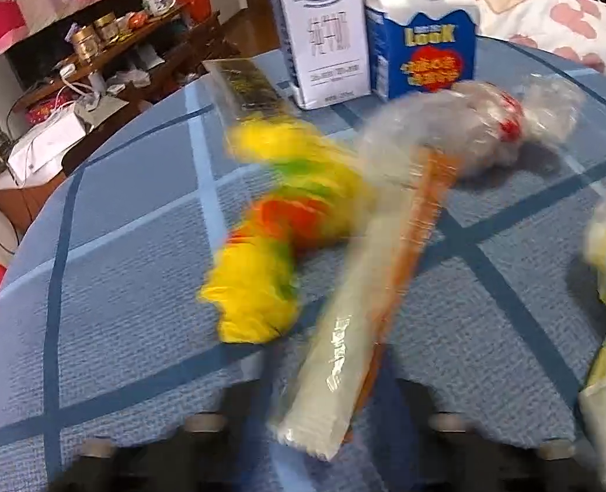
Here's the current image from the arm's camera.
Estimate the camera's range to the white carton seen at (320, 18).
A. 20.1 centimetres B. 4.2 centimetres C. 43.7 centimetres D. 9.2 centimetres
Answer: A.
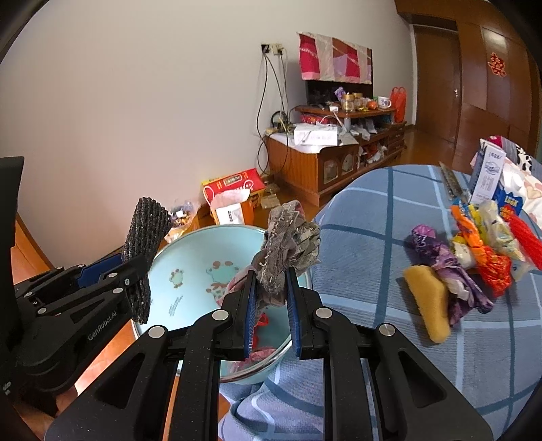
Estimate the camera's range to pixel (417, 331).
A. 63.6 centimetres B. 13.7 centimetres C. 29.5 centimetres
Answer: B.
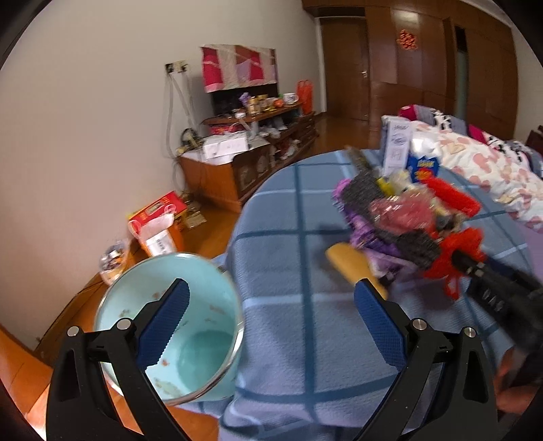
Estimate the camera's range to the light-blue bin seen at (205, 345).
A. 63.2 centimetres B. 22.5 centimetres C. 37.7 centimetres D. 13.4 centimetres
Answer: C.
